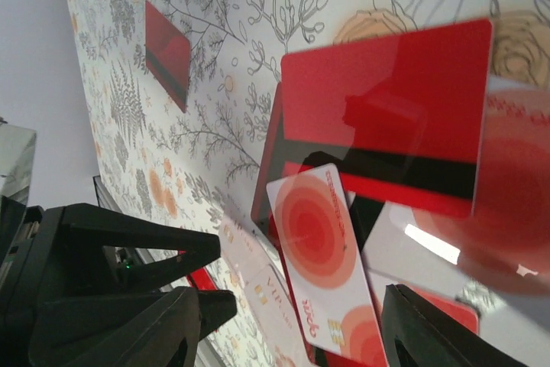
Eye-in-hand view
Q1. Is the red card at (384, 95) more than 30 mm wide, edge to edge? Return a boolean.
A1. true

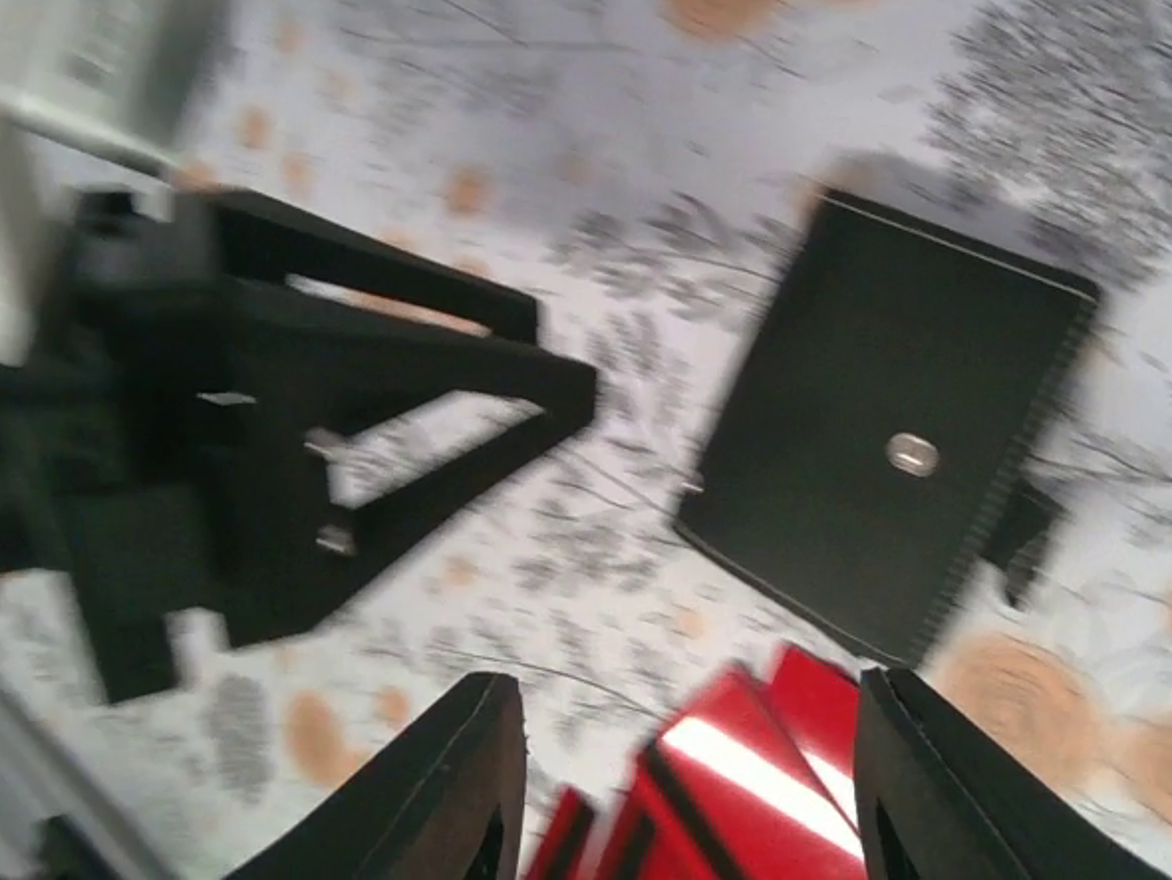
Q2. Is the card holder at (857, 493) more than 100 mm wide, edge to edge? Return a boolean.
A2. false

